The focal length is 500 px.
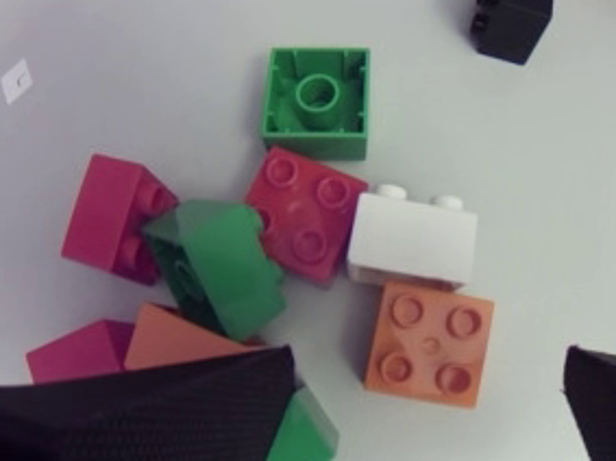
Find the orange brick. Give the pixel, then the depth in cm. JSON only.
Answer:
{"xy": [429, 342], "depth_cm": 12.8}

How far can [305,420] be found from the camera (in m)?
0.116

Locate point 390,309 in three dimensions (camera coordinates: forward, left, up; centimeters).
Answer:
(13.2, -2.2, -2.2)

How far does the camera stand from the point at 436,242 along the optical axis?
12.3 cm

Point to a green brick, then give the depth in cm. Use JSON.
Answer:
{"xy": [318, 98], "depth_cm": 15.7}

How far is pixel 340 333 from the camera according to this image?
151 mm

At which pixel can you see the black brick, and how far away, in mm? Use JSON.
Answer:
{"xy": [514, 1], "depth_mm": 138}

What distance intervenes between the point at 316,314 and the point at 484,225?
0.202 ft

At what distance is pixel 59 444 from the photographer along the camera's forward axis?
4.4 centimetres

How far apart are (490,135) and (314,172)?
0.216 ft

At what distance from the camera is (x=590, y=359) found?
0.081m

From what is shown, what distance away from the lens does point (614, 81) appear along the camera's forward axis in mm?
162

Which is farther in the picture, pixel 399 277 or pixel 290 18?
pixel 290 18

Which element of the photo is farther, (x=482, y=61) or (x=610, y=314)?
(x=482, y=61)

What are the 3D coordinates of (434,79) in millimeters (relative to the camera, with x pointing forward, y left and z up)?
(168, -44, 55)

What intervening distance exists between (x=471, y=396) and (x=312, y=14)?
0.483ft

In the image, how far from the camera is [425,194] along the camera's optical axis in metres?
0.158

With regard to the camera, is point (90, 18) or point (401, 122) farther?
point (90, 18)

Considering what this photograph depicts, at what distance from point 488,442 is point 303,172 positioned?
0.101m

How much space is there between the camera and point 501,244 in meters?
0.152
